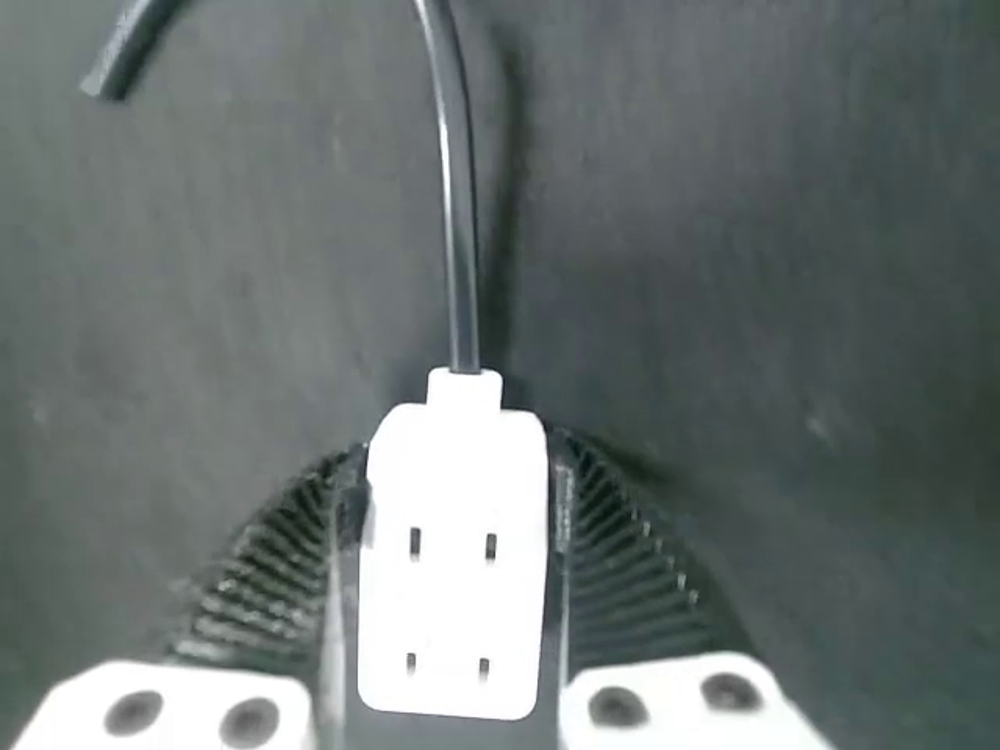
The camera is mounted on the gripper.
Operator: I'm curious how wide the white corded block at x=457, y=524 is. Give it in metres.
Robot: 0.029 metres.
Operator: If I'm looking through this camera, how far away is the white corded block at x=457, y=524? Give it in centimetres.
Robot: 11.4 centimetres.
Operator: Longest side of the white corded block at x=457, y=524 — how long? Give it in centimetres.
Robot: 5.9 centimetres.
